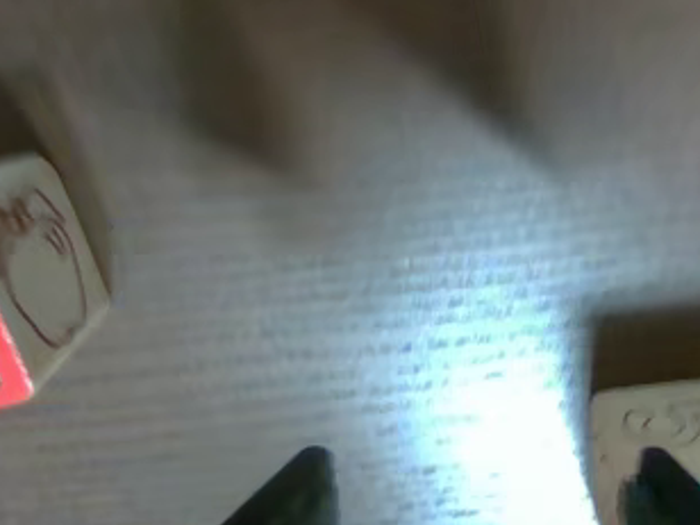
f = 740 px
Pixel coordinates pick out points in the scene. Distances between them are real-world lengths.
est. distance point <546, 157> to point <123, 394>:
9.2 cm
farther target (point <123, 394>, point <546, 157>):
point <123, 394>
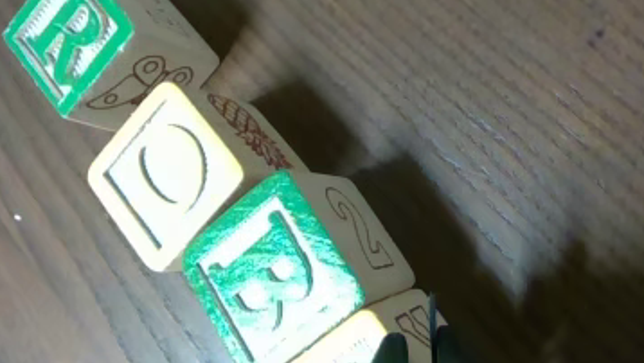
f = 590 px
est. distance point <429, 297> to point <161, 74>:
8.3 cm
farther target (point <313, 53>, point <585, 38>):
point <313, 53>
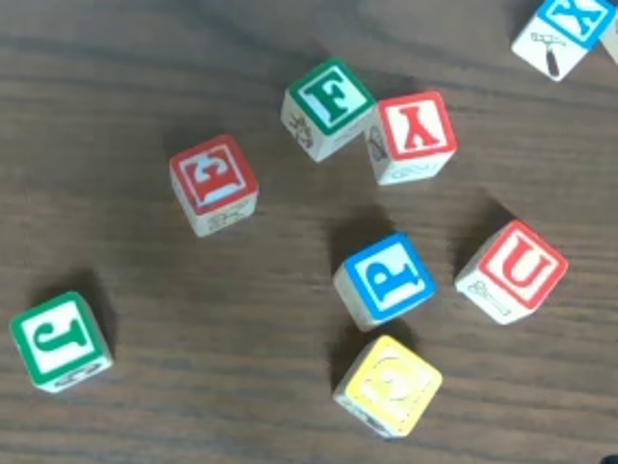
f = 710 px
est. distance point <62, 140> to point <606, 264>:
26.5 cm
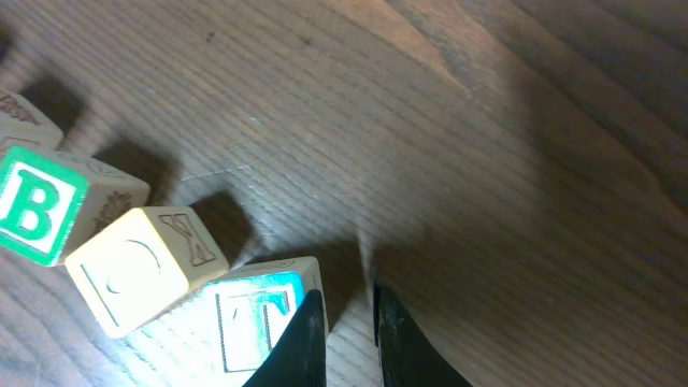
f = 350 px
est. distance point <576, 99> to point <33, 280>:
21.6 cm
